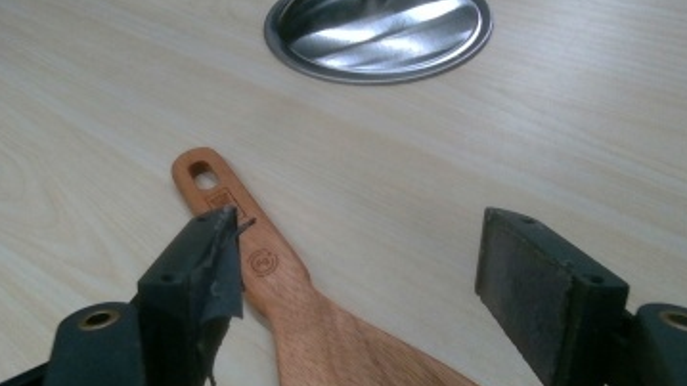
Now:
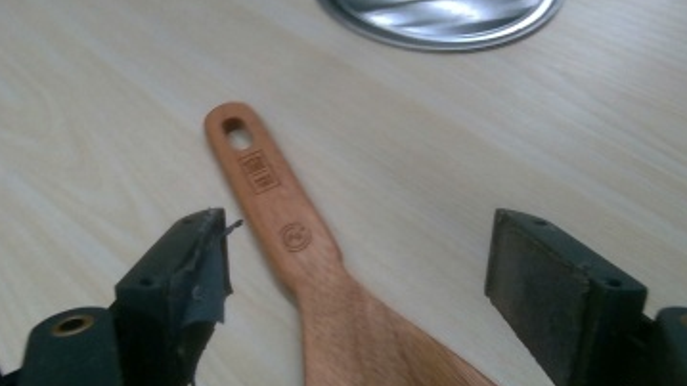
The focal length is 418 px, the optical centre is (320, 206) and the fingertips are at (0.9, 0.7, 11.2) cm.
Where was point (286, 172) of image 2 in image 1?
[251, 205]
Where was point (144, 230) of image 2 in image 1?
[118, 274]
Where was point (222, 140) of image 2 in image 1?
[190, 182]
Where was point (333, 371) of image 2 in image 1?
[309, 385]
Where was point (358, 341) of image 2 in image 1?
[331, 353]
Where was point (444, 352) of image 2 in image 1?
[416, 353]
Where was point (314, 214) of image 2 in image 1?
[280, 240]
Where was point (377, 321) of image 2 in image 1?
[348, 332]
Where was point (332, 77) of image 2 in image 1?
[289, 116]
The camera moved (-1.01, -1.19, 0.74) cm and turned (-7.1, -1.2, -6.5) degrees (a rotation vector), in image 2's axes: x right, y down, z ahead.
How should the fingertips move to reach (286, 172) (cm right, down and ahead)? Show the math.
In image 1: (251, 205)
Lens distortion: small
Without the rotation = (251, 205) rotated by (7.1, 1.2, 6.5) degrees = (263, 146)
Parallax in y = 146 - 172 = -26 px
Pixels from centre = 146 - 206 = -60 px
Depth = (focal length · move down - pixels from centre · move ahead) / parallax = (418 · (-1.19) - (-60) · 0.74) / (-26) = (-497.42 - (-44.4)) / (-26) = -453.02 / (-26) = 17.4 cm
Right of the camera = (x - centre x) · depth / focal length = (286 - 320) · 17.4 / 418 = -1.4 cm
Down from the camera = (y - centre y) · depth / focal length = (172 - 206) · 17.4 / 418 = -1.4 cm
Offset = (right, down, depth) - fingertips = (-1.4, -1.4, 17.4) - (0.9, 0.7, 11.2) = (-2.3, -2.1, 6.2) cm
Is that point where the fingertips would close? no
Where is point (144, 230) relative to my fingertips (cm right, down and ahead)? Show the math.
In image 1: (118, 274)
Lens distortion: small
Without the rotation = (118, 274) rotated by (7.1, 1.2, 6.5) degrees = (127, 199)
Parallax in y = 199 - 230 = -31 px
Pixels from centre = 199 - 206 = -7 px
Depth = (focal length · move down - pixels from centre · move ahead) / parallax = (418 · (-1.19) - (-7) · 0.74) / (-31) = (-497.42 - (-5.18)) / (-31) = -492.24 / (-31) = 15.9 cm
Right of the camera = (x - centre x) · depth / focal length = (144 - 320) · 15.9 / 418 = -6.7 cm
Down from the camera = (y - centre y) · depth / focal length = (230 - 206) · 15.9 / 418 = 0.9 cm
Offset = (right, down, depth) - fingertips = (-6.7, 0.9, 15.9) - (0.9, 0.7, 11.2) = (-7.6, 0.2, 4.7) cm
Is that point where the fingertips would close? no
